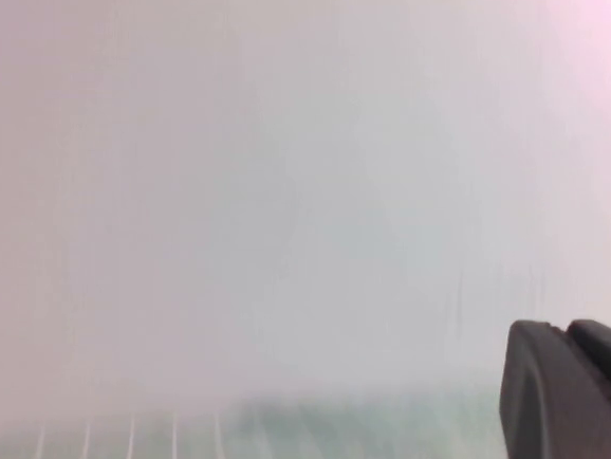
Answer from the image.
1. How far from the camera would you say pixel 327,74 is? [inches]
about 22.6 inches
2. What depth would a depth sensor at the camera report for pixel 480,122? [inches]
about 24.0 inches
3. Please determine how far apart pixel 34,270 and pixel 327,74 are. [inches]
about 12.4 inches
